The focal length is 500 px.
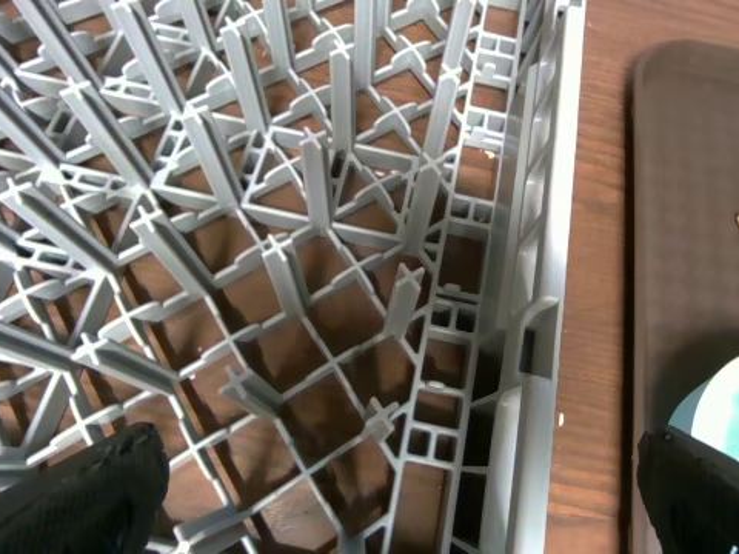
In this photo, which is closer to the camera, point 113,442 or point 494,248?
point 113,442

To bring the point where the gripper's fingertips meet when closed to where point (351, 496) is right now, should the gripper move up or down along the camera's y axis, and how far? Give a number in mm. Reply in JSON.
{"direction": "down", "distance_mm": 75}

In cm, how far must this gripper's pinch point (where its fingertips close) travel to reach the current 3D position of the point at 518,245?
16.3

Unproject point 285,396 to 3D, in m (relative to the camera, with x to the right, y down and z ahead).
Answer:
(-0.042, 0.060, 0.255)

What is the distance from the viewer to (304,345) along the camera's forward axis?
0.893 feet

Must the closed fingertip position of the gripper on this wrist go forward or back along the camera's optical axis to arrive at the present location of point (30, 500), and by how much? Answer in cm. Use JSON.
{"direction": "back", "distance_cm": 2.9}

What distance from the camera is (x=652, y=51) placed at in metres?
0.354

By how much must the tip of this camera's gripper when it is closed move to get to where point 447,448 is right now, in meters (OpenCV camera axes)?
(0.035, 0.052, 0.154)

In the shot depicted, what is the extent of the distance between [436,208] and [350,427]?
0.134m

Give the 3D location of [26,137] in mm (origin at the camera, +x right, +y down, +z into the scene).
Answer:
(-177, -72, 268)

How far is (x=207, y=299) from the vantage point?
27.4 centimetres

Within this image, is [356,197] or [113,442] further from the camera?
[356,197]

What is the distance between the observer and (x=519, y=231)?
0.776 ft

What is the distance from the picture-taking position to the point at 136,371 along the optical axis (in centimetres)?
23.1

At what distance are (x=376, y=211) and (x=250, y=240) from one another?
0.075m

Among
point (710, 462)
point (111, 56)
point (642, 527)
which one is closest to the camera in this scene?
point (710, 462)

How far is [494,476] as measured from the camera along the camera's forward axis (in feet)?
0.645

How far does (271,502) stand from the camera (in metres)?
0.246

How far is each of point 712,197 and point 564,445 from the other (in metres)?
0.197

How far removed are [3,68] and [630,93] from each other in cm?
41.2

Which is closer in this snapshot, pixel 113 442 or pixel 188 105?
pixel 113 442

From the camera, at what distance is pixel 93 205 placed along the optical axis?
0.945ft

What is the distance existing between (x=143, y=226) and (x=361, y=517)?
16.8 cm

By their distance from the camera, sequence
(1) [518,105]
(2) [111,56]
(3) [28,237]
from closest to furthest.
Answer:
(3) [28,237], (1) [518,105], (2) [111,56]

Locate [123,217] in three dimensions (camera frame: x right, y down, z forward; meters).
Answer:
(-0.140, -0.034, 0.294)

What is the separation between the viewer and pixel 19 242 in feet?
0.895

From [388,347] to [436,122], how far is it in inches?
4.81
